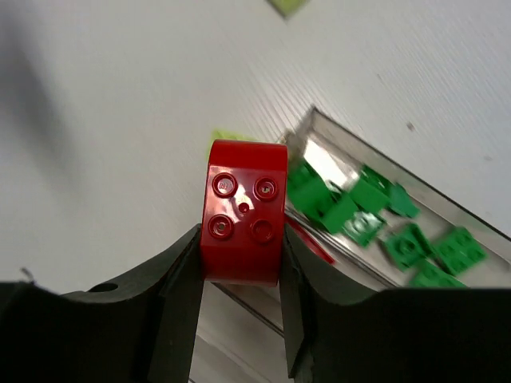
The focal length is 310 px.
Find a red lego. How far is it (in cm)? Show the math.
Pixel: (242, 231)
Opposite edges: (238, 282), (249, 142)
Size in the image = sqrt((249 - 238)**2 + (282 - 142)**2) = 140 px
Physical size ~ 5.9 cm
Depth = focal length * physical size / size in the image = 310 * 5.9 / 140 = 13.1 cm
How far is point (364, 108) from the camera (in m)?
0.294
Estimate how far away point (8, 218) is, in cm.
34.3
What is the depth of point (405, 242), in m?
0.268
